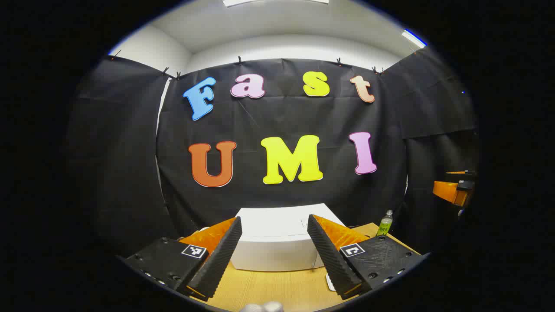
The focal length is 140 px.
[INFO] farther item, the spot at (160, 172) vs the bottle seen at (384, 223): The spot at (160, 172)
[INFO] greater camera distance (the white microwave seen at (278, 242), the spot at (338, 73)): The spot at (338, 73)
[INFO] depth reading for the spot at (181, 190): 69 cm
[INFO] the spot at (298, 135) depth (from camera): 77 cm
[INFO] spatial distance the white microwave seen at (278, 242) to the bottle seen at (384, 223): 48 cm
